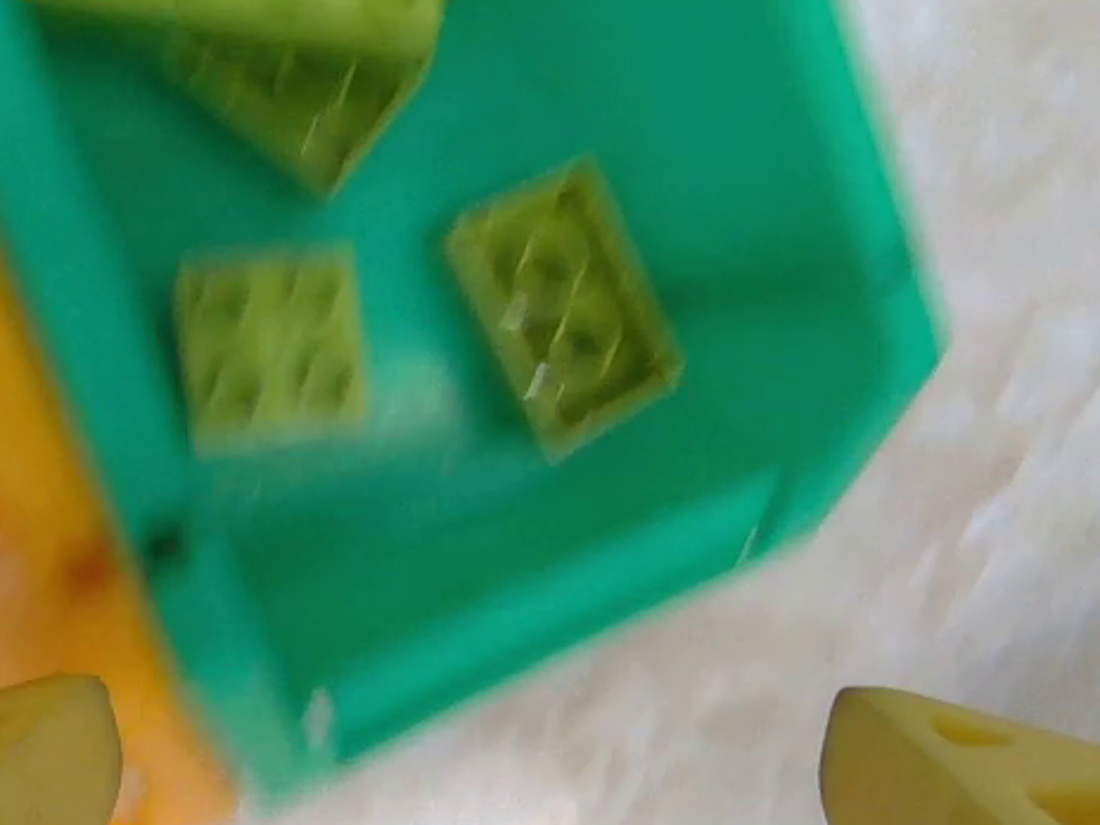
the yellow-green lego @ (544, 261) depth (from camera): 18.2 centimetres
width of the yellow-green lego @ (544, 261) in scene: 3.3 centimetres
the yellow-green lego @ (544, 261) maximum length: 4.9 centimetres
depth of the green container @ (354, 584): 17.6 centimetres
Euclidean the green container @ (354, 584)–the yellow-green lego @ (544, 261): 7.2 centimetres
